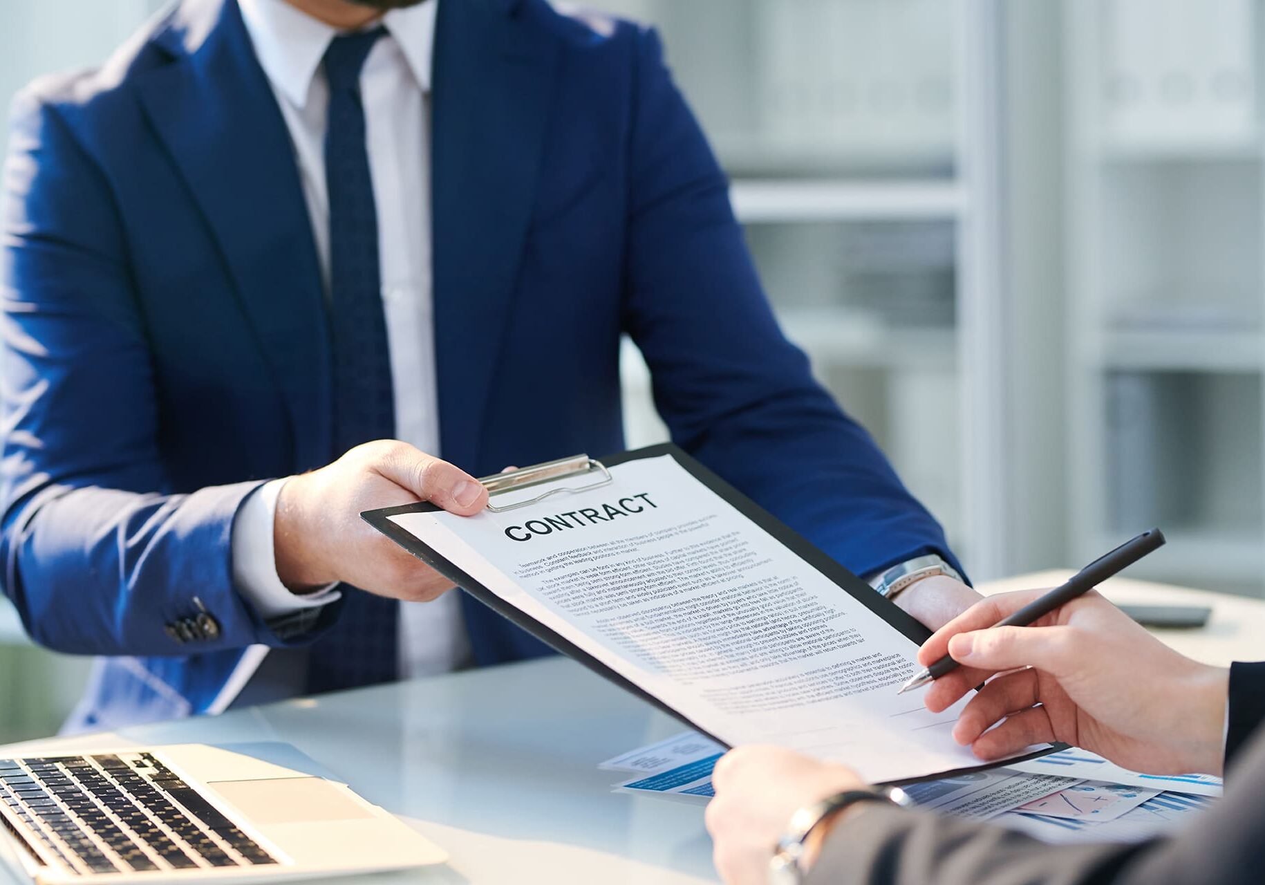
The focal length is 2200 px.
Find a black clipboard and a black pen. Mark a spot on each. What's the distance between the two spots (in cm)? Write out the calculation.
Black clipboard: pixel (598, 479), depth ≈ 102.1 cm
Black pen: pixel (1057, 597), depth ≈ 92.3 cm
Difference in the image plane ≈ 20.0 cm
Depth difference = 102.1 - 92.3 = 9.8 cm
Distance = √(difference in the image plane² + depth difference²) = √(20.0² + 9.8²) = 22.3 cm
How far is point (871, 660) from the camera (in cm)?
96.0
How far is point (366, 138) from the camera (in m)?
1.324
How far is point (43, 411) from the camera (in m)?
1.233
